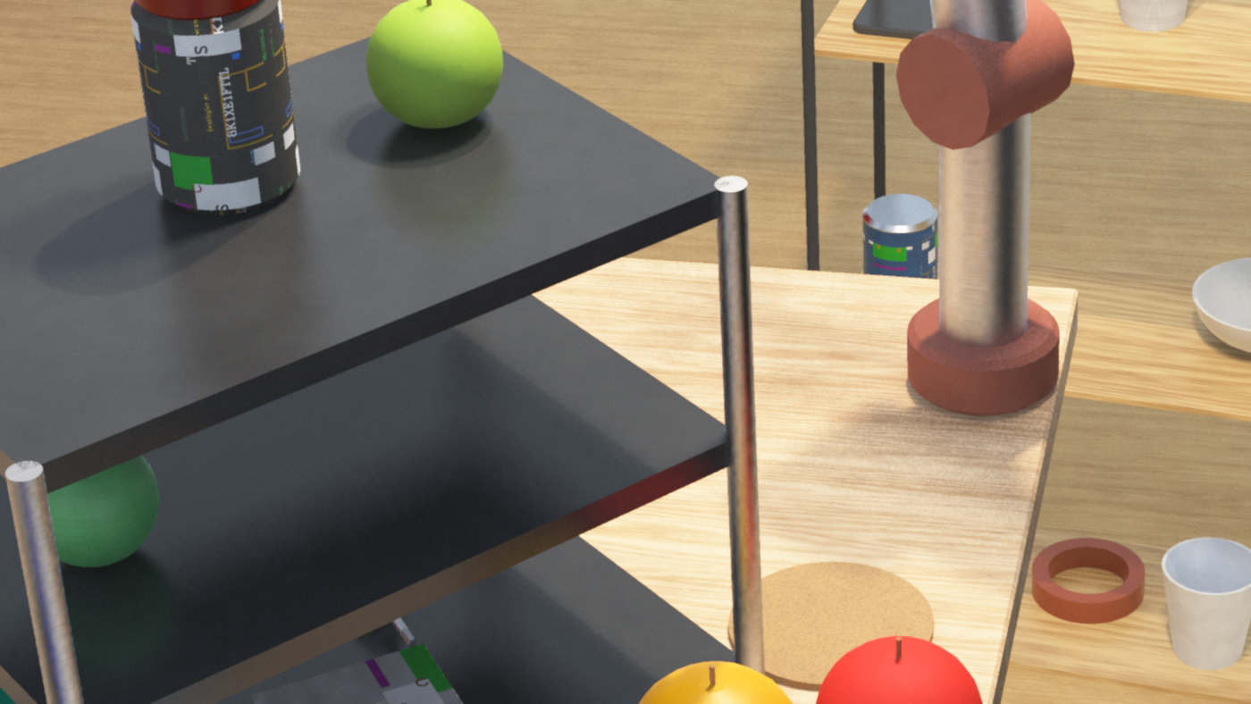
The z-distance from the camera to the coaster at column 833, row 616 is 1.6 metres.
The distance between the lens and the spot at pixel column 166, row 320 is 1.3 metres.
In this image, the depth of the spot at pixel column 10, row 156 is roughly 3.9 metres.
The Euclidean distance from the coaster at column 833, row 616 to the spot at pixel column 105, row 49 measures 2.8 metres.
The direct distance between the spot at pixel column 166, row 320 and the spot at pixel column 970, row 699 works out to 0.4 metres.
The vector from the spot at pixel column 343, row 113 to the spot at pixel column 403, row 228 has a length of 0.1 metres.
